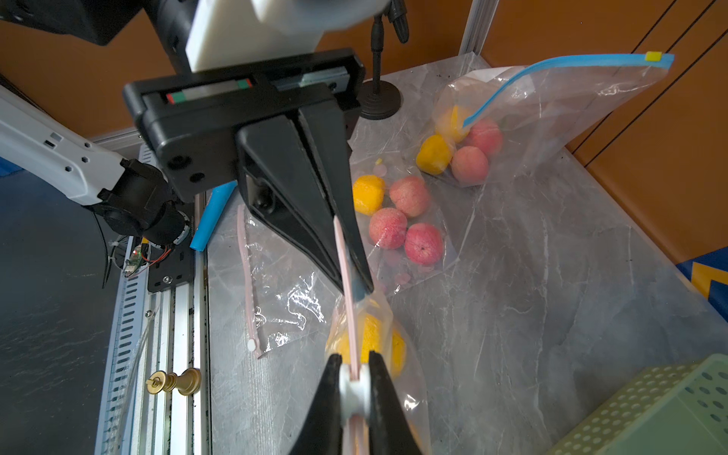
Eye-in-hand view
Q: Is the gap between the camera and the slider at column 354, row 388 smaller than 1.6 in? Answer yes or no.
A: no
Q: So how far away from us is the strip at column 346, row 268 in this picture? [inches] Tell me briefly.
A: Its depth is about 3.9 in.
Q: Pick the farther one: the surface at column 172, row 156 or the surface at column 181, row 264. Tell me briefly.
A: Probably the surface at column 181, row 264.
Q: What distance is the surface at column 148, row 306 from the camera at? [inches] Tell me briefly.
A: The surface at column 148, row 306 sits about 16.0 in away.
